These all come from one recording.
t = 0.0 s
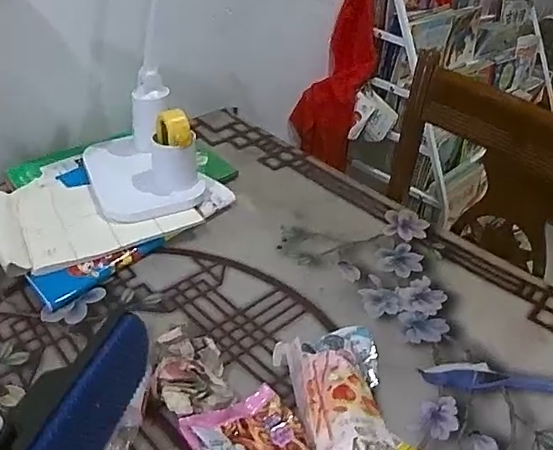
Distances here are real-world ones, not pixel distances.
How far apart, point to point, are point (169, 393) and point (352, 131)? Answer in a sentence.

It comes to 86.8 cm.

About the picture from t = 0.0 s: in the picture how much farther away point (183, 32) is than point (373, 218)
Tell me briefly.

About 12.2 cm further away.

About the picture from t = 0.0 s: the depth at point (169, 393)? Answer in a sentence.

That's 40.8 cm.

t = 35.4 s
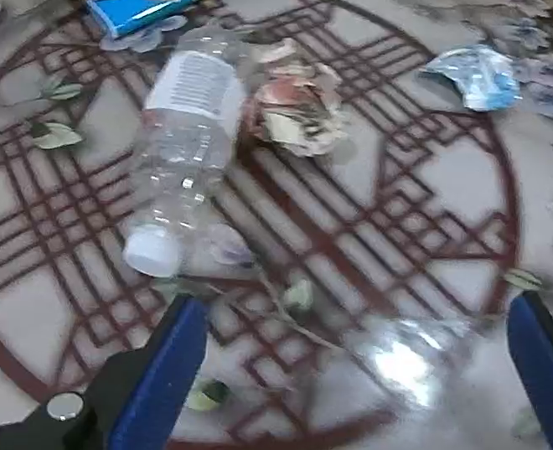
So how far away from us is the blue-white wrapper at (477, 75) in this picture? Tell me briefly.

Maybe 38.2 cm.

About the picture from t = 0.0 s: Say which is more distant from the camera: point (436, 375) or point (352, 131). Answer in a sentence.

I think point (352, 131).

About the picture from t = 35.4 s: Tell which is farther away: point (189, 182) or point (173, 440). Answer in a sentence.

I think point (189, 182).

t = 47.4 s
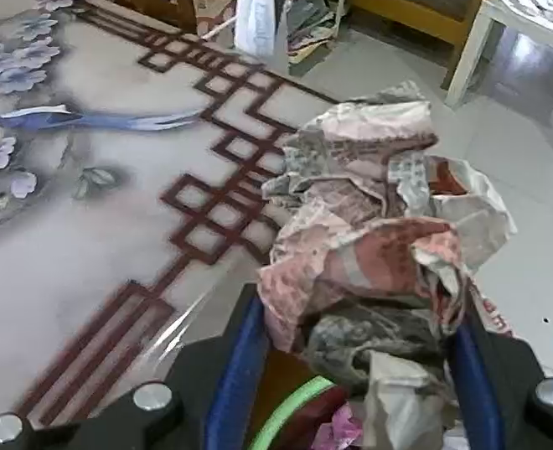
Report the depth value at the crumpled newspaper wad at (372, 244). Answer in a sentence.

I'd estimate 10.9 cm.

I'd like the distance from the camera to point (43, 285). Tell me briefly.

Somewhere near 35.1 cm.

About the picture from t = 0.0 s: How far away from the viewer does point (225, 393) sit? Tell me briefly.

44.5 cm.

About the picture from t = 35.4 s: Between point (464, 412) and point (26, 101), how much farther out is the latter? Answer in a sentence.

Depth difference is 10.3 cm.

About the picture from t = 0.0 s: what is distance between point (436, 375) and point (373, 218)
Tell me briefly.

Straight line: 27.3 cm.

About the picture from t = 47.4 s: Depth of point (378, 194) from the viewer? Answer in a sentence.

It's 11.7 cm away.

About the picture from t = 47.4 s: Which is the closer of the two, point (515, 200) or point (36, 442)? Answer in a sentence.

I'd say point (36, 442).

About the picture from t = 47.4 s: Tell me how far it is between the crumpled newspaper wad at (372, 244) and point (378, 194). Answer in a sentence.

My estimate is 1.4 cm.

